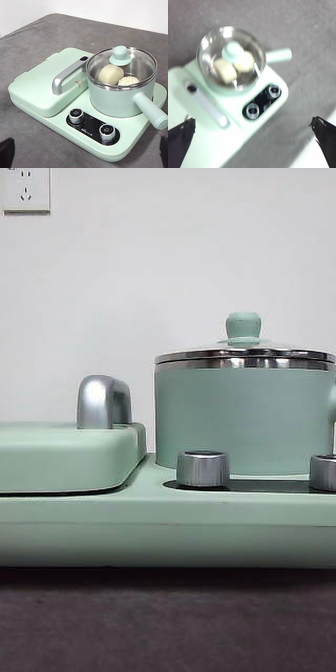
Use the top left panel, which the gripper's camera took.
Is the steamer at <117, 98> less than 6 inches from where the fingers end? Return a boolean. false
